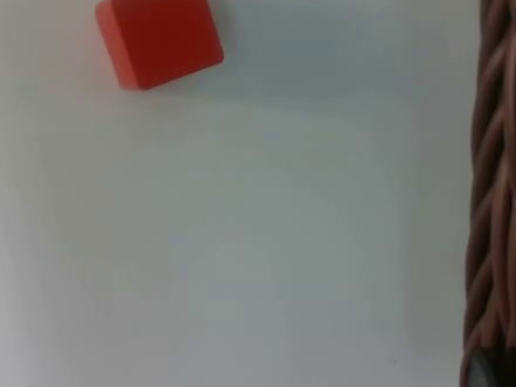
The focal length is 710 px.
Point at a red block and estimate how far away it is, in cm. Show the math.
Pixel: (158, 27)
Edge pixels: (108, 49), (211, 14)
Apparent size = sqrt((211 - 108)**2 + (49 - 14)**2) = 109 px
Physical size ~ 3.5 cm
Depth = focal length * physical size / apparent size = 710 * 3.5 / 109 = 22.8 cm
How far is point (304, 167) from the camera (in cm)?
27.6
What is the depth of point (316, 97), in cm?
27.4
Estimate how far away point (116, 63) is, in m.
0.234
